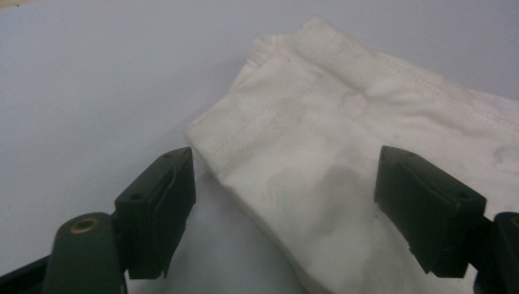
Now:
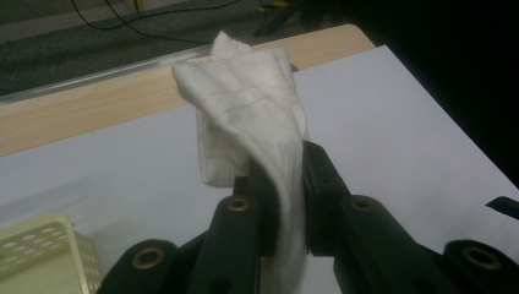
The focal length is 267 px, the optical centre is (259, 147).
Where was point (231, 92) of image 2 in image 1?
moved
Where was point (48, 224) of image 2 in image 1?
out of view
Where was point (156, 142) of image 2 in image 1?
out of view
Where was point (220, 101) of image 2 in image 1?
moved
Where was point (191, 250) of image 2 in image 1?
on the gripper
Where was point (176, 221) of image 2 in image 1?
out of view
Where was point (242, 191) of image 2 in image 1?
on the gripper
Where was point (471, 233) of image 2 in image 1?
out of view
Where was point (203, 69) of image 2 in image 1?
moved
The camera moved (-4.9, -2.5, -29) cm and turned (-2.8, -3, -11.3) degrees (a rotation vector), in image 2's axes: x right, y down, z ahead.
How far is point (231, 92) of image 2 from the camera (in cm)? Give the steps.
Match in image 1: it moved, so can't triangulate
Depth by eye ~ 9.3 cm
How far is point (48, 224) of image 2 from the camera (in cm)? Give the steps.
Match in image 1: out of view, so can't triangulate
Depth by eye ~ 24.3 cm
